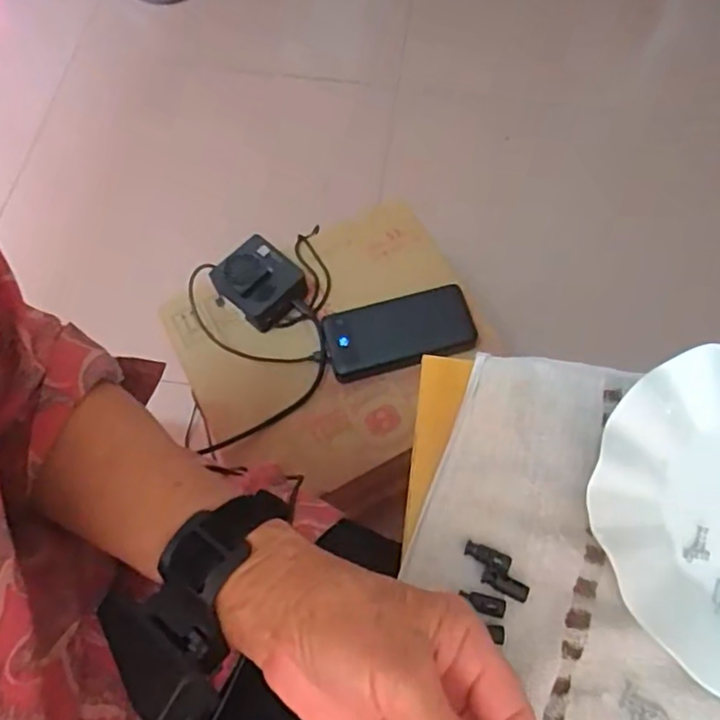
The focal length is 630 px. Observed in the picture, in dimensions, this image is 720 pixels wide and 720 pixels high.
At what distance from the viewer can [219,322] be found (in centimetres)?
70.6

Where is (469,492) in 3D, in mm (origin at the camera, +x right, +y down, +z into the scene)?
(60, 72, 343)

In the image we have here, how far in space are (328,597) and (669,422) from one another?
21.3 centimetres

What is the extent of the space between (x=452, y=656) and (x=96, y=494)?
186 mm

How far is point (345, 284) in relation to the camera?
700 mm

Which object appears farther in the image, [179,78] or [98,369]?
[179,78]

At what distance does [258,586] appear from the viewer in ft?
0.907

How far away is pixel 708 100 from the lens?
1.225 metres

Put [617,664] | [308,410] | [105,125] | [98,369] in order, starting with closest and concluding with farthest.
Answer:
[617,664] → [98,369] → [308,410] → [105,125]

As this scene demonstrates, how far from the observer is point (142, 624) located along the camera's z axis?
0.970 feet

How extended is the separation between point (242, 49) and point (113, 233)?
723mm

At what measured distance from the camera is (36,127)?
5.322ft

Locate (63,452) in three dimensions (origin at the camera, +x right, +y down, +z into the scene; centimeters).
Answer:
(-14.5, 4.5, 32.0)

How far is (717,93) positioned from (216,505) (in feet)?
4.474

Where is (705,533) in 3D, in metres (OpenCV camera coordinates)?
(0.185, 0.093, 0.329)

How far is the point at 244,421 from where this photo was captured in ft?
2.168

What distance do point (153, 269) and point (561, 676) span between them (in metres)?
1.737

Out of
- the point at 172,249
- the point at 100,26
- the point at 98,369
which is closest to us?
the point at 98,369

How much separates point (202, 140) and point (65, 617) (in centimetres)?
143.4

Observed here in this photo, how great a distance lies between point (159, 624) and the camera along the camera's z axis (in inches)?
11.57

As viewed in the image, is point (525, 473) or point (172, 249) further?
point (172, 249)

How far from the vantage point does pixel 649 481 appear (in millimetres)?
336
